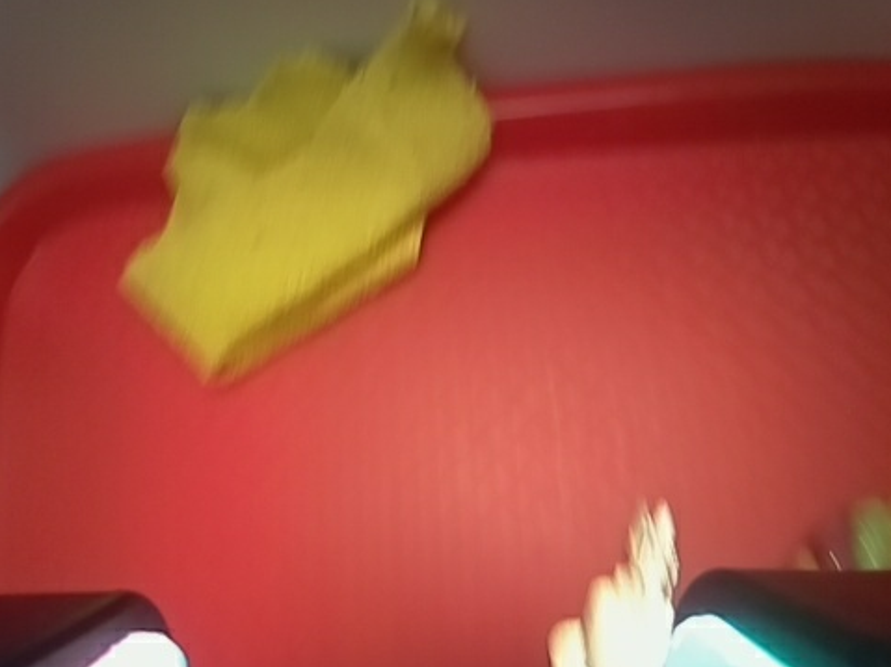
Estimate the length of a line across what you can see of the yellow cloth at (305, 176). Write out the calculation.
True size ≈ 7.7 cm
Endpoints: (255, 95), (374, 290)
Size in the image = √((374 − 255)² + (290 − 95)²) = 228 px
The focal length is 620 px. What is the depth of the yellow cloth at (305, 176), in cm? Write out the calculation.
Distance from the camera = focal length × true size ÷ size in the image = 620 × 7.7 ÷ 228 = 20.9 cm
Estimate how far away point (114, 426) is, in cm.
20.6
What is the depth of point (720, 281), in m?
0.19
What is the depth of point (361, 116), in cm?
18.7
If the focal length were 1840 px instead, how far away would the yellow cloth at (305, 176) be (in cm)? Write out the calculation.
Distance from the camera = focal length × true size ÷ size in the image = 1840 × 7.7 ÷ 228 = 62.1 cm
